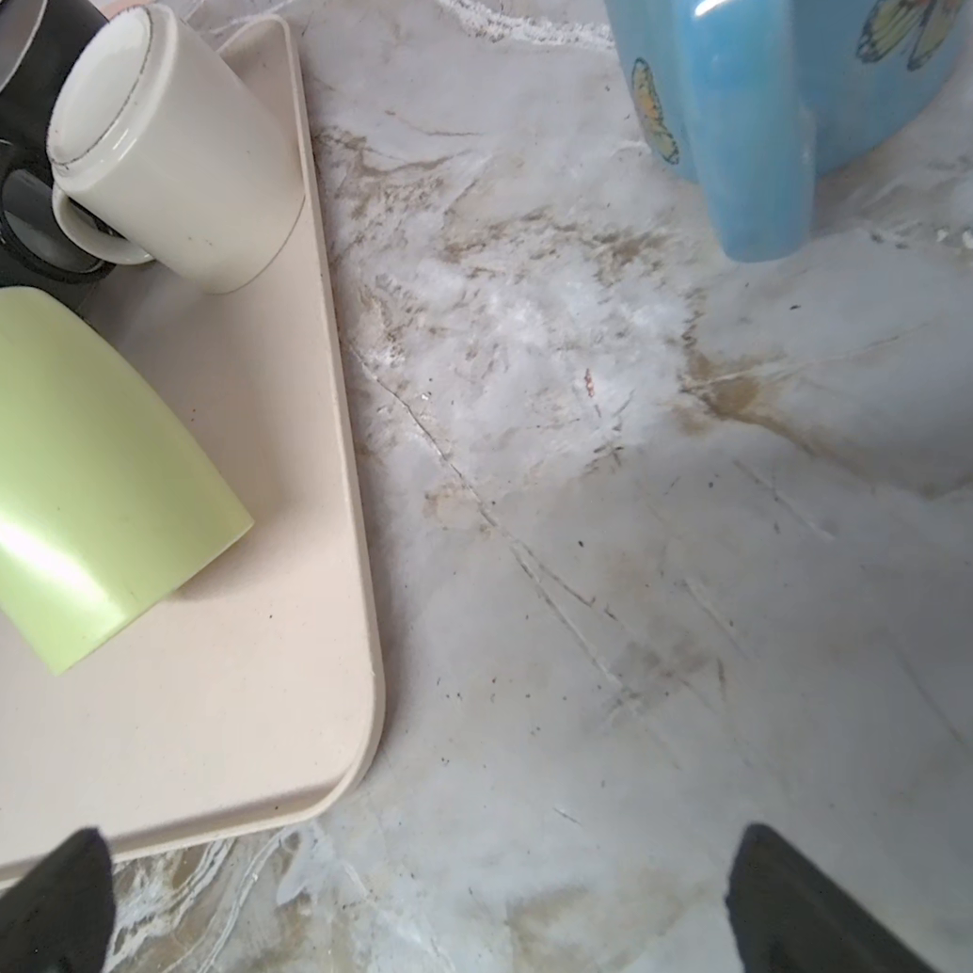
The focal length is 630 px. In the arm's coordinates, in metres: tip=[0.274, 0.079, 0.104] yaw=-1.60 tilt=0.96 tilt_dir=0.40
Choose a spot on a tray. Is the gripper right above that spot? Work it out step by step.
Tray: at (207, 729)
Going straight down, the gripper lands at: (602, 825)
Gap right in the picture ≈ -0.151 m
Gap up in the picture ≈ 0.026 m
Picture right, in the arm's axes = (cos(yaw), sin(yaw)) = (cos(-1.60), sin(-1.60)) = (-0.029, -1.000)
Picture up, in the arm's axes = (-sin(yaw), cos(yaw)) = (1.000, -0.029)
Move = gap right · picture right + gap up · picture up = -0.151 · (-0.029, -1.000) + 0.026 · (1.000, -0.029) = (0.030, 0.150) m
New position = tip + move = (0.274, 0.079) + (0.030, 0.150) = (0.304, 0.229) m
Distance to move = √(0.030² + 0.150²) = 0.153 m
Lined up (within 0.02 m)? 0.153 ≥ 0.02, so no
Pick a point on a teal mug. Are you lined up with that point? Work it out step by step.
Teal mug: at (790, 47)
Going straight down, the gripper lands at: (602, 825)
Gap right in the picture ≈ 0.070 m
Gap up in the picture ≈ 0.119 m
Picture right, in the arm's axes = (cos(yaw), sin(yaw)) = (cos(-1.60), sin(-1.60)) = (-0.029, -1.000)
Picture up, in the arm's axes = (-sin(yaw), cos(yaw)) = (1.000, -0.029)
Move = gap right · picture right + gap up · picture up = 0.070 · (-0.029, -1.000) + 0.119 · (1.000, -0.029) = (0.117, -0.073) m
New position = tip + move = (0.274, 0.079) + (0.117, -0.073) = (0.391, 0.006) m
Distance to move = √(0.117² + (-0.073)²) = 0.138 m
Lined up (within 0.02 m)? 0.138 ≥ 0.02, so no
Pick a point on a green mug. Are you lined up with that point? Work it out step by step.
Green mug: at (82, 502)
Going straight down, the gripper lands at: (602, 825)
Gap right in the picture ≈ -0.128 m
Gap up in the picture ≈ 0.082 m
Picture right, in the arm's axes = (cos(yaw), sin(yaw)) = (cos(-1.60), sin(-1.60)) = (-0.029, -1.000)
Picture up, in the arm's axes = (-sin(yaw), cos(yaw)) = (1.000, -0.029)
Move = gap right · picture right + gap up · picture up = -0.128 · (-0.029, -1.000) + 0.082 · (1.000, -0.029) = (0.086, 0.126) m
New position = tip + move = (0.274, 0.079) + (0.086, 0.126) = (0.360, 0.205) m
Distance to move = √(0.086² + 0.126²) = 0.153 m
Lined up (within 0.02 m)? 0.153 ≥ 0.02, so no
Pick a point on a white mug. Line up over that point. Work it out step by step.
White mug: at (169, 149)
Going straight down, the gripper lands at: (602, 825)
Gap right in the picture ≈ -0.127 m
Gap up in the picture ≈ 0.222 m
Picture right, in the arm's axes = (cos(yaw), sin(yaw)) = (cos(-1.60), sin(-1.60)) = (-0.029, -1.000)
Picture up, in the arm's axes = (-sin(yaw), cos(yaw)) = (1.000, -0.029)
Move = gap right · picture right + gap up · picture up = -0.127 · (-0.029, -1.000) + 0.222 · (1.000, -0.029) = (0.226, 0.121) m
New position = tip + move = (0.274, 0.079) + (0.226, 0.121) = (0.500, 0.200) m
Distance to move = √(0.226² + 0.121²) = 0.256 m
Lined up to begin with (within 0.02 m)? 0.256 ≥ 0.02, so no
